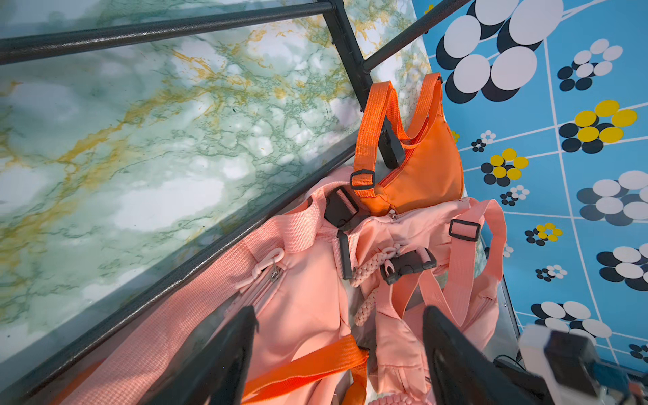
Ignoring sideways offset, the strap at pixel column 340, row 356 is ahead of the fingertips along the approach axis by 74 millimeters.
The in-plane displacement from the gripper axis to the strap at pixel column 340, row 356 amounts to 6 millimeters to the right and 161 millimeters down.
